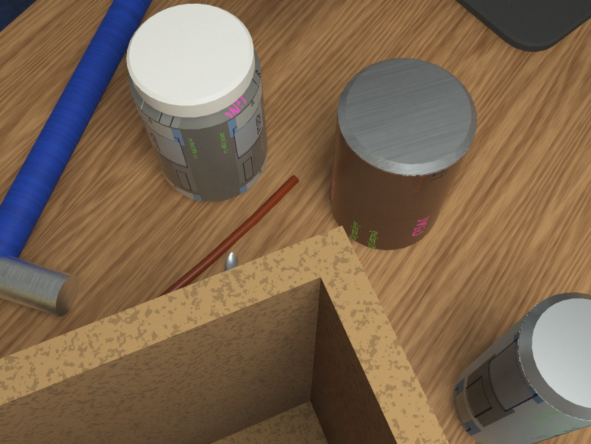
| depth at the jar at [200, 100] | 338mm. |
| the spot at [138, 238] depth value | 431mm. |
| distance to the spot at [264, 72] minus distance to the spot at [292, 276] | 300mm. |
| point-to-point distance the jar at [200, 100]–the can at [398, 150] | 106mm. |
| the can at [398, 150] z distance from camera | 330mm. |
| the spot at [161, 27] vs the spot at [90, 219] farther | The spot at [90, 219]. |
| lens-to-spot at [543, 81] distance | 481mm. |
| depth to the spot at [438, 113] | 339mm. |
